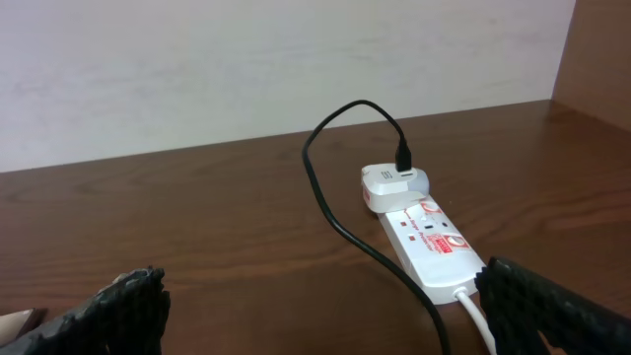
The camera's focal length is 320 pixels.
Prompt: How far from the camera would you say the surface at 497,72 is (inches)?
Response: 23.8in

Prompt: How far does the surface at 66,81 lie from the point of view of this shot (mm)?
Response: 527mm

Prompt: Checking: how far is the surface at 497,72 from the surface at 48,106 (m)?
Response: 0.810m

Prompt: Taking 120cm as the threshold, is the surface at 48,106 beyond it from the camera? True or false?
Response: false

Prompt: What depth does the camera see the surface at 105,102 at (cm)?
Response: 55.0cm

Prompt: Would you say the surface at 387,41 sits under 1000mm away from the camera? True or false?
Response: true

